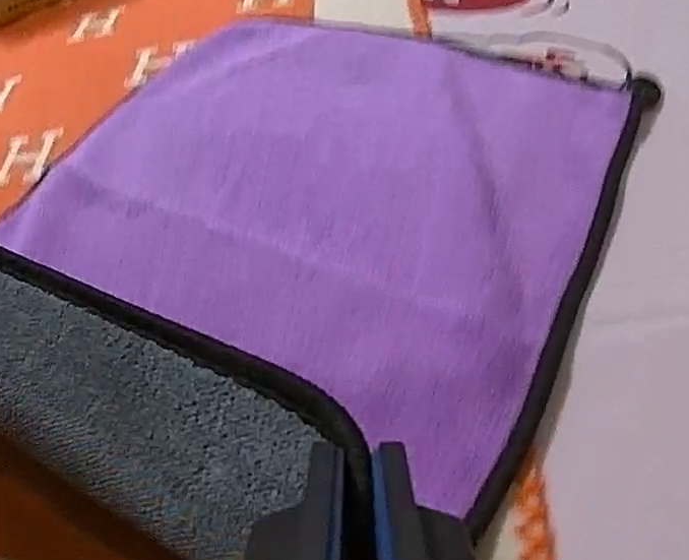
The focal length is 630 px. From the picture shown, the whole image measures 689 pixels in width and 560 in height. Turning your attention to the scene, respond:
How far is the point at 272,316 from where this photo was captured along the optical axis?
24.5 cm

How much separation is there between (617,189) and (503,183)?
5.5 centimetres

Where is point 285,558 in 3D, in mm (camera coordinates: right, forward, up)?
(-8, 80, -39)

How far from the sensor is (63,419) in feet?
0.502

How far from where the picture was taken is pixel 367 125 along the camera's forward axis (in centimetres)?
31.3

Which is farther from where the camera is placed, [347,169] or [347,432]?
[347,169]

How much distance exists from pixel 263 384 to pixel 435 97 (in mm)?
231

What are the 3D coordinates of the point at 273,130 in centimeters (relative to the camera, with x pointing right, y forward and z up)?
(-3.7, 31.9, 7.8)

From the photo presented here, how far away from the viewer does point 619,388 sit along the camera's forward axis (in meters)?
0.212

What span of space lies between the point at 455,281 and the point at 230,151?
0.458 ft

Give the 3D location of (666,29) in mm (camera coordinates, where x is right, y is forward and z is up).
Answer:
(223, 367, 176)

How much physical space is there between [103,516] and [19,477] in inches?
1.75

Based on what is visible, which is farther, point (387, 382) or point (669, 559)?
point (387, 382)

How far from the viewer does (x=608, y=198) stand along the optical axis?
10.43 inches

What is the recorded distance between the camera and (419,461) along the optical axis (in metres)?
0.200

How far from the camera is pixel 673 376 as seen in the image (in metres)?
0.212

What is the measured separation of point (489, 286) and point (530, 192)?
5.9cm

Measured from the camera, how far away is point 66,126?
1.199 feet

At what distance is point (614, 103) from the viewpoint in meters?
0.309

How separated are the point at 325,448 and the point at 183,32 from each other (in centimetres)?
39.2

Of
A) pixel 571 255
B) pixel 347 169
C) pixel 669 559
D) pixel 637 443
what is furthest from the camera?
pixel 347 169

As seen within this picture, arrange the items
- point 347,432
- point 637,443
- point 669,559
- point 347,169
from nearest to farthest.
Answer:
point 347,432 → point 669,559 → point 637,443 → point 347,169

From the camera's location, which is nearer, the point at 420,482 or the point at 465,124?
the point at 420,482
